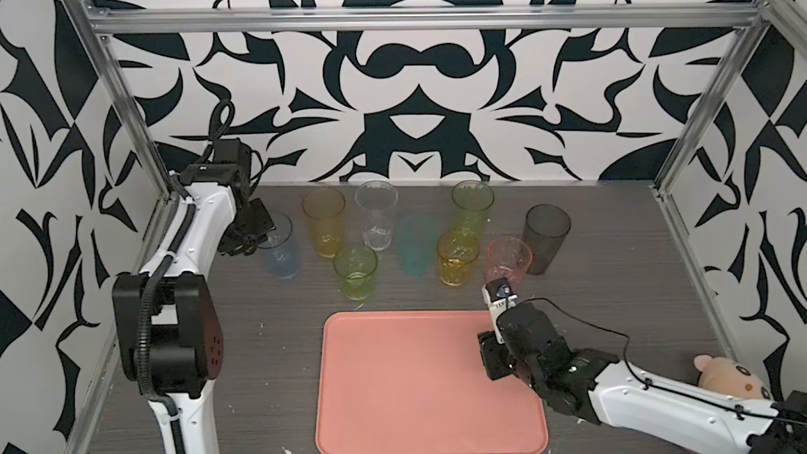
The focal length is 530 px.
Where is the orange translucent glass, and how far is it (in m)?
(325, 205), 1.016 m
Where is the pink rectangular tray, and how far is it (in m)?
(419, 390), 0.913 m
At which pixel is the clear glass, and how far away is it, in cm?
(376, 199), 103.8 cm
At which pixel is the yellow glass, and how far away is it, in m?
(458, 253), 1.078 m
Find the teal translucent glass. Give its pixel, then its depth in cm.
(414, 233), 104.3 cm
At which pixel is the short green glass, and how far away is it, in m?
(355, 267), 1.067 m
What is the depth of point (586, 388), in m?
0.61
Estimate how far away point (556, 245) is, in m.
1.01
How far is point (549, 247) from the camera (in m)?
1.01
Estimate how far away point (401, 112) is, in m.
1.13
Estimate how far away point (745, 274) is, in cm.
102.3
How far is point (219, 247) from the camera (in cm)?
88.0
